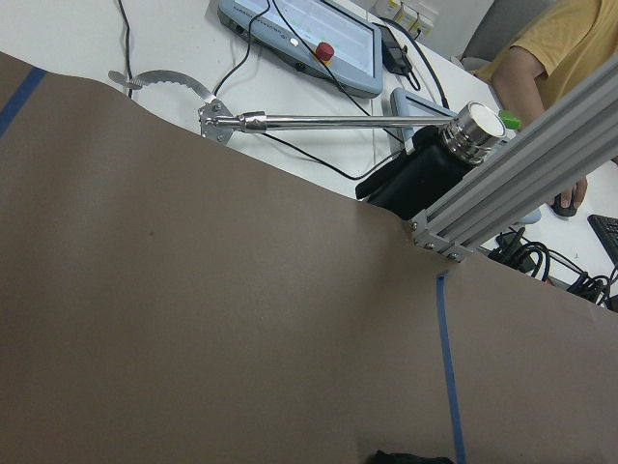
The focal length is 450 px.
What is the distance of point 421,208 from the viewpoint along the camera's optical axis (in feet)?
1.580

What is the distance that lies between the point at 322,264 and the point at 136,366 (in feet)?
0.577

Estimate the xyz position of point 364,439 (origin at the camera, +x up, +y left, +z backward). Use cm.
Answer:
(-14.9, -4.0, -32.6)

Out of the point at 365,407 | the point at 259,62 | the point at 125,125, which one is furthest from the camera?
the point at 259,62

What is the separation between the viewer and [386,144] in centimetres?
74.4

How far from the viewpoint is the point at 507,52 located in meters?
1.182

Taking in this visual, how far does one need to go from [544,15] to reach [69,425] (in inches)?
51.77

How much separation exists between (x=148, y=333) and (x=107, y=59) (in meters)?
0.403

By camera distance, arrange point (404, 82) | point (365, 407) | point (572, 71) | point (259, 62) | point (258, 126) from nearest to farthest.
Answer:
point (365, 407), point (258, 126), point (259, 62), point (404, 82), point (572, 71)

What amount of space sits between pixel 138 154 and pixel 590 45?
47.10 inches

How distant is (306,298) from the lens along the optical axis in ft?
1.207

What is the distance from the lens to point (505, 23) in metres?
1.424

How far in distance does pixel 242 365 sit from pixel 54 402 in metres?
0.114

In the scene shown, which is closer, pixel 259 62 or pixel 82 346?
pixel 82 346

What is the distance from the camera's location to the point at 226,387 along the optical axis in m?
0.298

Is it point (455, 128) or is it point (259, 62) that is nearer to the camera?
point (455, 128)

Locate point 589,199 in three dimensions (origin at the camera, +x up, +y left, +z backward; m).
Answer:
(0.082, -0.656, -1.050)

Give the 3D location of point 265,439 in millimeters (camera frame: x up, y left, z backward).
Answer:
(-133, 29, -292)

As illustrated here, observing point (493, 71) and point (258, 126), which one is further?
point (493, 71)

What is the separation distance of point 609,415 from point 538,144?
329mm

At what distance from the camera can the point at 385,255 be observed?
0.441m

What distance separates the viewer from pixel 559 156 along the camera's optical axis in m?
0.362

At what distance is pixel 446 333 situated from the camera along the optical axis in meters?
0.426
